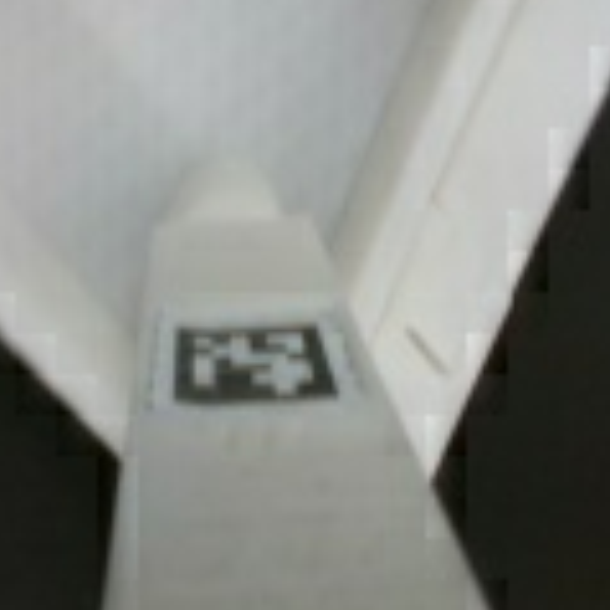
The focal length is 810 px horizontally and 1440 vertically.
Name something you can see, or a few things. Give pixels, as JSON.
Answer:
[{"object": "leg", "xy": [253, 489]}]

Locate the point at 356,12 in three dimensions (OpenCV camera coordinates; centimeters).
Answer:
(1.2, -3.7, 18.4)

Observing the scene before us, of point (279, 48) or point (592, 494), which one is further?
point (592, 494)

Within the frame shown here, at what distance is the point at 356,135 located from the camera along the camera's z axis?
0.619ft

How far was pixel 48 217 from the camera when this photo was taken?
0.593 ft

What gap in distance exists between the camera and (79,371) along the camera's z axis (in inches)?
6.32

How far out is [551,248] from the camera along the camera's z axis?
0.664 ft

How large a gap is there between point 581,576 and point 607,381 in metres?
0.030

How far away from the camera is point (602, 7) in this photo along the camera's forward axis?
0.543 ft

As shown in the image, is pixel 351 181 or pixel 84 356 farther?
pixel 351 181

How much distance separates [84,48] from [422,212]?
7.7cm

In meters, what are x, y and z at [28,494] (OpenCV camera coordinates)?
(-0.068, 0.026, 0.194)

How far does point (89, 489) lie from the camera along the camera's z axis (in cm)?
19.6

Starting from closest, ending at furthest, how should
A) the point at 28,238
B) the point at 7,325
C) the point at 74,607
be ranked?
1. the point at 7,325
2. the point at 28,238
3. the point at 74,607

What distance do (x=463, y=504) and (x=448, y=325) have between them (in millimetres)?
47

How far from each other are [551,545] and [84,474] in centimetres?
11.9

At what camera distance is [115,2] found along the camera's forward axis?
0.176m

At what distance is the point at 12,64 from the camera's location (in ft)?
0.573
